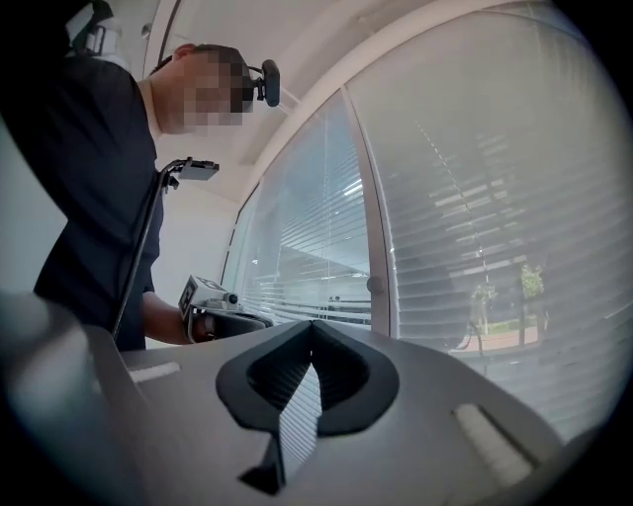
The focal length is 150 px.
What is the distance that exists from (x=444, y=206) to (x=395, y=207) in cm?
9.4

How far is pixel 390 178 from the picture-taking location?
0.299 m

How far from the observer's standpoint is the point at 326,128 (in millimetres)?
639

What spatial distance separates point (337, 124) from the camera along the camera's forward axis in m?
0.567

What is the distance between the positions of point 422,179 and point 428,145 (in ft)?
0.292

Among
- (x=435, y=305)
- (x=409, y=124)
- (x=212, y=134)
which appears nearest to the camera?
(x=435, y=305)

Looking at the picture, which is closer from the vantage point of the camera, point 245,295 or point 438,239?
point 438,239

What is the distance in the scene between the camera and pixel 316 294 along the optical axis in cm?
40.9

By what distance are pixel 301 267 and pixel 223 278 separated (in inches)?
63.36

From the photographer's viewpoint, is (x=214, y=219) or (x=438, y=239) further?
(x=214, y=219)

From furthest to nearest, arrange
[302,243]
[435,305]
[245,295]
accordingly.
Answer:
[245,295] → [302,243] → [435,305]

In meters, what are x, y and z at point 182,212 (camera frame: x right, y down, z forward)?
(-1.690, -0.439, 1.544)

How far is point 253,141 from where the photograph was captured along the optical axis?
78.82 inches

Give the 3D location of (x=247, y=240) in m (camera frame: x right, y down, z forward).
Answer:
(-0.513, -0.050, 1.114)

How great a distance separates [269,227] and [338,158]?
52.0 centimetres

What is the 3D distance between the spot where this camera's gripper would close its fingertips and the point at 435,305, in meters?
0.201

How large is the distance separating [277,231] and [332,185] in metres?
0.371

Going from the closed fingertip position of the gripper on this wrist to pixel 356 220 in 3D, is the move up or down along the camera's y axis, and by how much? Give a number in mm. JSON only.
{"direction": "up", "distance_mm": 118}

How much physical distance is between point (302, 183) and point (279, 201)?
8.41 inches

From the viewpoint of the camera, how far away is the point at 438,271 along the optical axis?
186mm

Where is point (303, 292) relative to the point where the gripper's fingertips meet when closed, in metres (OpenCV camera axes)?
(-0.026, 0.089, 0.351)

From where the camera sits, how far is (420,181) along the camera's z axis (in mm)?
240

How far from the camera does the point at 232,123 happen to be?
1.657 m

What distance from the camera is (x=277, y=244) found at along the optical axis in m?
0.690

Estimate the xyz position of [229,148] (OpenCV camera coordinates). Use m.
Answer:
(-1.379, -1.626, 2.023)

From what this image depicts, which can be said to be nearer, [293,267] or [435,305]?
[435,305]

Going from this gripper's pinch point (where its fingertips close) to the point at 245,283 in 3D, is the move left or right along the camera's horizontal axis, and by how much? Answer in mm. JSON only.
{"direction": "left", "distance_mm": 441}
